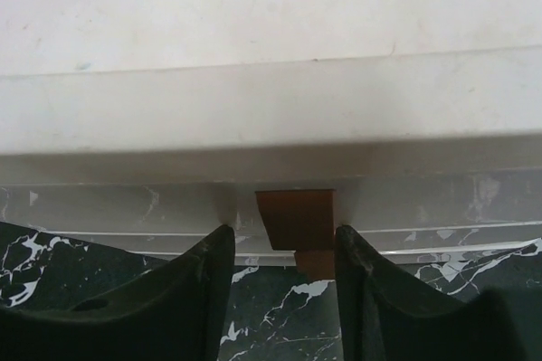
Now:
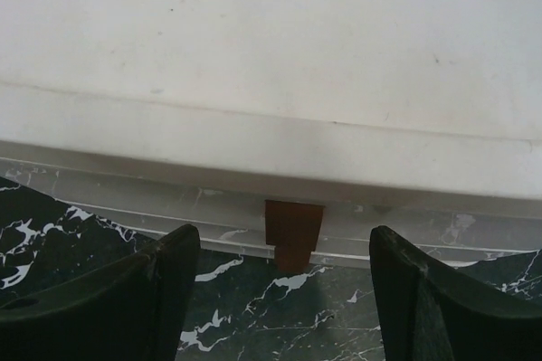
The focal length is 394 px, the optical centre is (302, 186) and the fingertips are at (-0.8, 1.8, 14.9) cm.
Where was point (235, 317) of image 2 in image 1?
[253, 329]
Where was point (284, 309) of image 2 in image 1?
[305, 319]
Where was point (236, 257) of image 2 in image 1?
[249, 266]
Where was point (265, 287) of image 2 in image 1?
[284, 295]
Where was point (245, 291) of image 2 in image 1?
[262, 301]
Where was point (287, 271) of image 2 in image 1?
[307, 277]
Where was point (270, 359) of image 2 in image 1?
out of view
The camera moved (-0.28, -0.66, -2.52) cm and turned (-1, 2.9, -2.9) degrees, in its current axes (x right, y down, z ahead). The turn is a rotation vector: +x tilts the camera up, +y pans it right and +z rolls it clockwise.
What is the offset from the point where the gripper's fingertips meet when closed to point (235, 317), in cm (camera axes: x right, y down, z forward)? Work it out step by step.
Match in image 1: (253, 329)
Lens distortion: small
Corrected for the turn = (253, 329) rotated by (1, -2.9, 2.9) degrees = (226, 319)
Shift in x = 226 - 235 = -9 px, too small to triangulate
Depth ≈ 32.4 cm
Right of the camera = (x - centre x) * depth / focal length = (235 - 302) * 32.4 / 394 = -5.5 cm
Down from the camera = (y - centre y) * depth / focal length = (317 - 186) * 32.4 / 394 = 10.8 cm
Offset = (right, down, depth) - fingertips = (-5.5, 10.8, 32.4) - (-0.8, 1.8, 14.9) = (-4.7, 9.0, 17.5) cm
Between the fingers? no
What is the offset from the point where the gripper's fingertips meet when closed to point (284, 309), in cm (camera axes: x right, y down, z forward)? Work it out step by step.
Match in image 1: (305, 319)
Lens distortion: small
Corrected for the turn = (305, 319) rotated by (1, -2.9, 2.9) degrees = (279, 311)
Shift in x = 279 - 284 = -5 px, too small to triangulate
Depth ≈ 32.7 cm
Right of the camera = (x - centre x) * depth / focal length = (284 - 302) * 32.7 / 394 = -1.5 cm
Down from the camera = (y - centre y) * depth / focal length = (309 - 186) * 32.7 / 394 = 10.2 cm
Offset = (right, down, depth) - fingertips = (-1.5, 10.2, 32.7) - (-0.8, 1.8, 14.9) = (-0.7, 8.4, 17.8) cm
Between the fingers? no
